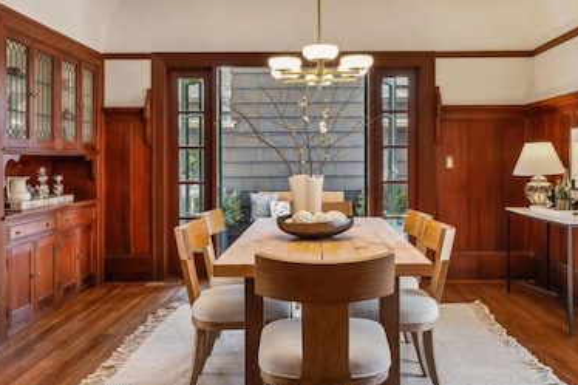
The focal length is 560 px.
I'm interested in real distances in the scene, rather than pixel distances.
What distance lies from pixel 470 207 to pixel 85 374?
3.89 meters

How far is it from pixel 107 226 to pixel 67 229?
0.83 m

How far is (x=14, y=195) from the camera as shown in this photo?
14.1ft

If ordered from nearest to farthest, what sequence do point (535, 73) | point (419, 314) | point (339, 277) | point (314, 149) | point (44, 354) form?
point (339, 277), point (419, 314), point (44, 354), point (535, 73), point (314, 149)

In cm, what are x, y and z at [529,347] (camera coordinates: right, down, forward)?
(155, 99, 358)

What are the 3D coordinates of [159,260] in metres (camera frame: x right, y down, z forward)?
(-1.29, 0.68, 5.72)

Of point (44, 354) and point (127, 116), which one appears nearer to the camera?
point (44, 354)

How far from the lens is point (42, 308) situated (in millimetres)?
4497

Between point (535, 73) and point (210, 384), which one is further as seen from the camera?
point (535, 73)

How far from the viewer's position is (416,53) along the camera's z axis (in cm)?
552

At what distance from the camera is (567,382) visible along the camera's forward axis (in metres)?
3.01

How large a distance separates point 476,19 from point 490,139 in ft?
4.00

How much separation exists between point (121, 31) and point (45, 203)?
200cm

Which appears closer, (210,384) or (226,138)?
(210,384)

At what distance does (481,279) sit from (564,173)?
1442 mm

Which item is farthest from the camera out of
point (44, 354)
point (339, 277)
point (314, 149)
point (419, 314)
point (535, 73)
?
point (314, 149)

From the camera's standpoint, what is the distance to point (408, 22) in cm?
551

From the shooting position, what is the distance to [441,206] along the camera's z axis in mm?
5583

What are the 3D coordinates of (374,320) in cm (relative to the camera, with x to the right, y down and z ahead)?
(43, 63, 277)

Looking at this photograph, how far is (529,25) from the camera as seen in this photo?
5.40 metres

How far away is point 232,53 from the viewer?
5.60m

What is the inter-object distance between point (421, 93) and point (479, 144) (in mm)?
789

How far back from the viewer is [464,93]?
555 centimetres
